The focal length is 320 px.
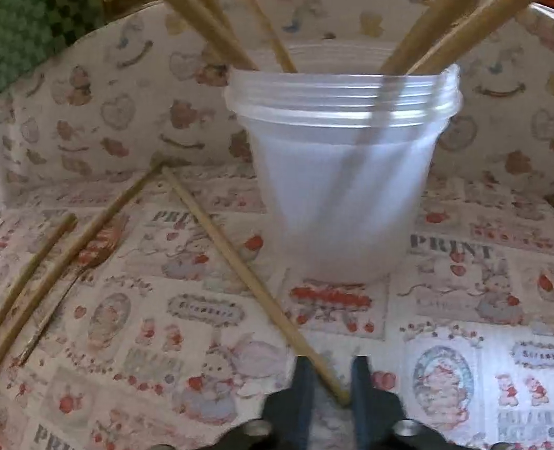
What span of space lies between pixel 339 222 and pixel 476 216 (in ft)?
0.393

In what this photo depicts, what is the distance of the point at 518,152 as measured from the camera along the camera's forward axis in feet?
0.612

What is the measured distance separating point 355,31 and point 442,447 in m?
0.212

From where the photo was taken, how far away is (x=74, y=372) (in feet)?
0.443

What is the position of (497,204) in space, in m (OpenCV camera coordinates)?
(0.157, -0.022, 0.193)

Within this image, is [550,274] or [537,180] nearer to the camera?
[550,274]

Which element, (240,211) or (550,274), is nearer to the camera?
(550,274)

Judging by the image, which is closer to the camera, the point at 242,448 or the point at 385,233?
the point at 242,448

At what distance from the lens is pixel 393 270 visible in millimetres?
159

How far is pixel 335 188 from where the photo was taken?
0.117 m

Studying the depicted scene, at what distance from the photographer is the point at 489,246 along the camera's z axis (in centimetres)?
16.3

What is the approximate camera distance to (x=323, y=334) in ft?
0.446

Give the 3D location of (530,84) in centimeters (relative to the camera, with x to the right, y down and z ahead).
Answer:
(16.1, -10.7, 15.2)

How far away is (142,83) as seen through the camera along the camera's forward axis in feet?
0.734

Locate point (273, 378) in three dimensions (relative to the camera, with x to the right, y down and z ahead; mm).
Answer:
(-3, 63, 123)

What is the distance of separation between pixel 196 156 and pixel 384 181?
7.41 inches

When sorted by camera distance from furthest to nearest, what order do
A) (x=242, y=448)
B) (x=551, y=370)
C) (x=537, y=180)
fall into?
1. (x=537, y=180)
2. (x=551, y=370)
3. (x=242, y=448)

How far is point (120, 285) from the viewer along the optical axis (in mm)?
178

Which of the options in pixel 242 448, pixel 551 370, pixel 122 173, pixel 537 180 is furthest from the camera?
pixel 122 173

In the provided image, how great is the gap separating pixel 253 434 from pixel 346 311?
0.086 meters

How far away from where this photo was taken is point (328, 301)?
0.149 meters

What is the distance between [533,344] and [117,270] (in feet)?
0.795

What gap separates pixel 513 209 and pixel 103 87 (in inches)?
13.30
